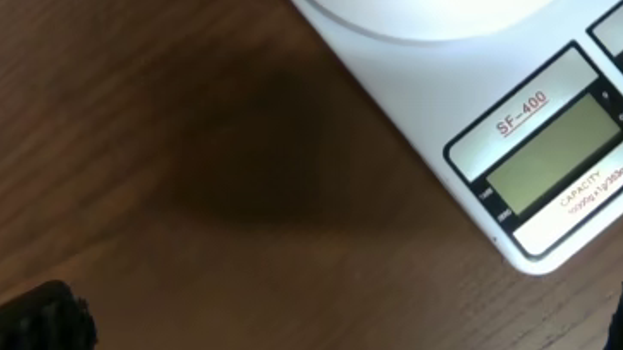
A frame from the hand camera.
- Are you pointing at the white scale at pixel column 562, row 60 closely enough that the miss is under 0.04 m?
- no
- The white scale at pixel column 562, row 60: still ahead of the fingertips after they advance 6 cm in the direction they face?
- yes
